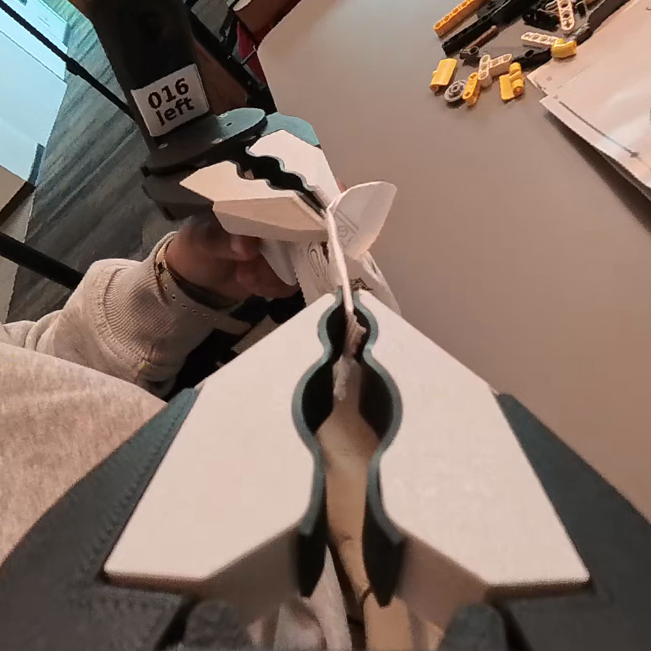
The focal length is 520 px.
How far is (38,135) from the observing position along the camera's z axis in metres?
4.25

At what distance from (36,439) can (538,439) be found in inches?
10.17

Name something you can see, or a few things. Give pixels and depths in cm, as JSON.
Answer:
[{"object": "grey table", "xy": [499, 256], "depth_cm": 29.8}]

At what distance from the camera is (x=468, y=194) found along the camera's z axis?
33.3 centimetres

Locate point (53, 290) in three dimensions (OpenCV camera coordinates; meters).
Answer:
(-1.397, -0.179, 2.744)

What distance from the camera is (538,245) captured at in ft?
0.93

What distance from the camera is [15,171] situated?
3.80 m

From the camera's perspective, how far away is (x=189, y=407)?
0.09m

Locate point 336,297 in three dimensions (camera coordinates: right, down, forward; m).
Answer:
(0.003, -0.007, 0.127)

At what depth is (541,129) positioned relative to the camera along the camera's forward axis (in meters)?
0.32

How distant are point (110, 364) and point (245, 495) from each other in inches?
13.97

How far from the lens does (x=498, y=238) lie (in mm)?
303

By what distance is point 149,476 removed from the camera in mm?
78
